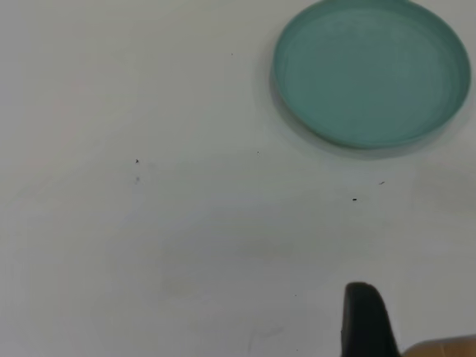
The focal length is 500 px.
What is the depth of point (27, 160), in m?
0.493
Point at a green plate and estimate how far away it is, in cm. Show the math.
Pixel: (372, 73)
Edges: (273, 74), (469, 74)
Span in the image = 469 - 273 = 196 px
Actual span: about 19.8 cm
Distance from the camera = focal length * actual span / span in the image = 500 * 19.8 / 196 = 50.5 cm
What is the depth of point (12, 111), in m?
0.518
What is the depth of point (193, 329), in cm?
42.2
